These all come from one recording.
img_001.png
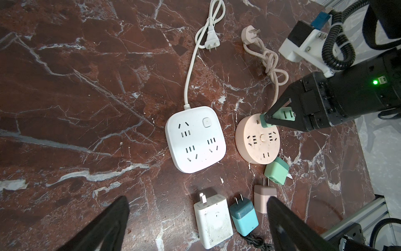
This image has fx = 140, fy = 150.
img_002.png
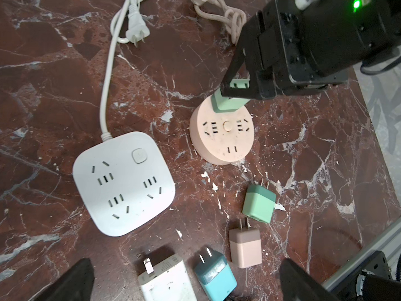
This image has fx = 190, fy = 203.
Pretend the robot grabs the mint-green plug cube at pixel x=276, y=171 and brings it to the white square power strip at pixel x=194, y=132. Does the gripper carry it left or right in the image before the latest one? Left.
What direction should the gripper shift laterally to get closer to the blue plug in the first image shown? Right.
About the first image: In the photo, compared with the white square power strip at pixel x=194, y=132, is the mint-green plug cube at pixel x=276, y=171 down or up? Down.
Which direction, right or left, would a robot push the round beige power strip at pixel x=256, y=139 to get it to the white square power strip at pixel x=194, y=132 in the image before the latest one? Left.
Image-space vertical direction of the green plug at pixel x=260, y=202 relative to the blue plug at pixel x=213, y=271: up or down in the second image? Up.
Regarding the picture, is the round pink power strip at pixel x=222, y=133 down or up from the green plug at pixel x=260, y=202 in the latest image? Up.
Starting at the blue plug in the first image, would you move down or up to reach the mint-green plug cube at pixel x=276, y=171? Up.
